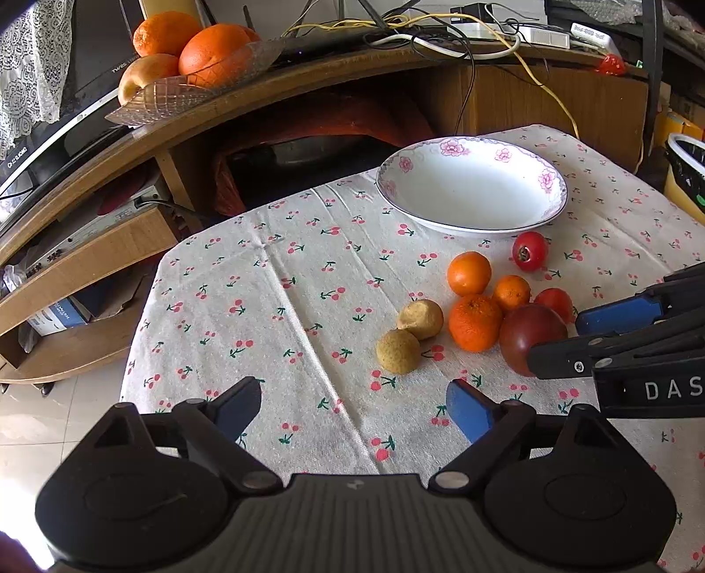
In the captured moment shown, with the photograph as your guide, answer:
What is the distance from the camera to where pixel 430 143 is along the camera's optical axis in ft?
1.08

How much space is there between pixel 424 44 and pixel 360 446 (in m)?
0.41

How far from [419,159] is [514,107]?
0.21m

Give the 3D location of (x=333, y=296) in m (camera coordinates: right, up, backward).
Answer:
(-0.015, 0.006, -0.244)

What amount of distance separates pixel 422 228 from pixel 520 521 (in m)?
0.26

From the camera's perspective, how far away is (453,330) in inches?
7.29

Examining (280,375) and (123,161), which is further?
(123,161)

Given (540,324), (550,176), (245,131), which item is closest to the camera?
(540,324)

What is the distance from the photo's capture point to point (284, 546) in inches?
1.58

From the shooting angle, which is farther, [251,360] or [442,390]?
[251,360]

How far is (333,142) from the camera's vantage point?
0.43 m

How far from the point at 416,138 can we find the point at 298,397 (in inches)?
17.75

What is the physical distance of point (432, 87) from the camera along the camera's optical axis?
0.46m

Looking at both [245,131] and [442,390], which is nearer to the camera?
[442,390]

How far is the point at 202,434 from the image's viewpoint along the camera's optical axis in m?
0.07

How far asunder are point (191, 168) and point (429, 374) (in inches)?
14.96

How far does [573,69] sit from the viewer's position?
1.060 ft

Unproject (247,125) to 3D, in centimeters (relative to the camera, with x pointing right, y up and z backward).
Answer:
(-15.9, 26.9, -42.1)

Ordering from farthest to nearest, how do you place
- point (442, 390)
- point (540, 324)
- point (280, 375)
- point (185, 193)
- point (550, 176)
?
point (185, 193)
point (550, 176)
point (280, 375)
point (442, 390)
point (540, 324)

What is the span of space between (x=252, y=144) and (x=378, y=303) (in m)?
0.31

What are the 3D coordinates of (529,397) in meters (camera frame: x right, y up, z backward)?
(0.102, -0.053, -0.165)

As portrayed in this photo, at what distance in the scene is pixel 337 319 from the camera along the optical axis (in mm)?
228

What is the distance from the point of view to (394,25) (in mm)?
376
